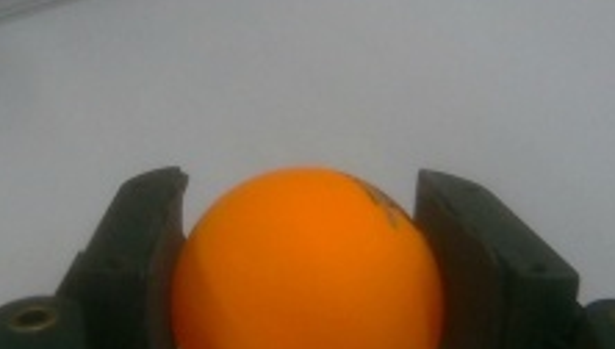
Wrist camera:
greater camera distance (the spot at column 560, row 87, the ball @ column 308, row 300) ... the spot at column 560, row 87
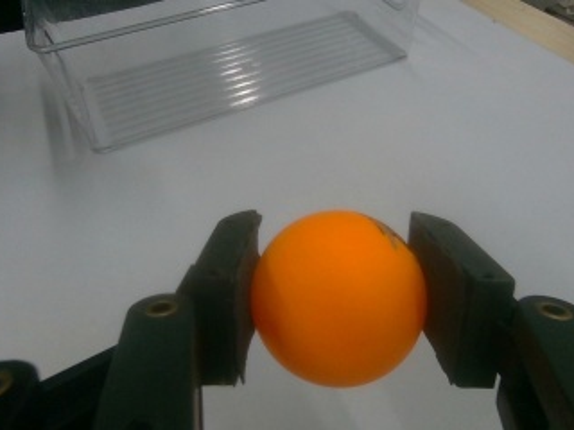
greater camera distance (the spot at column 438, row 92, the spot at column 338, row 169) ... the spot at column 438, row 92
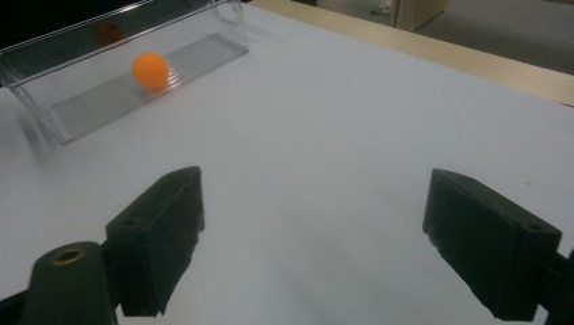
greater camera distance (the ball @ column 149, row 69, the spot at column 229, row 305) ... the ball @ column 149, row 69
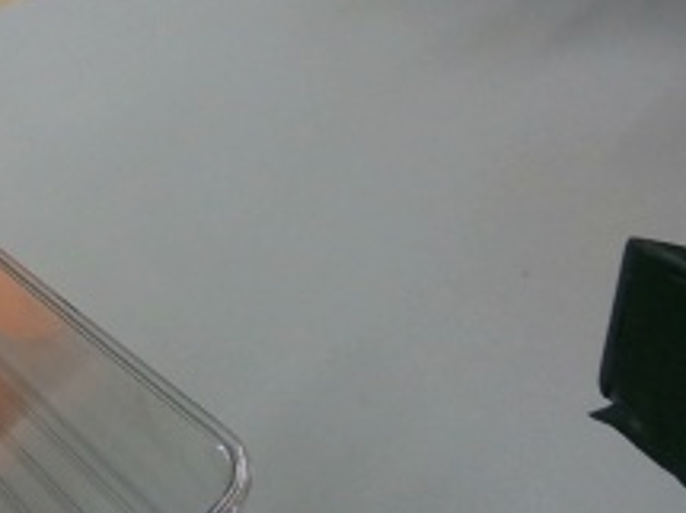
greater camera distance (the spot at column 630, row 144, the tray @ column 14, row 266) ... the spot at column 630, row 144
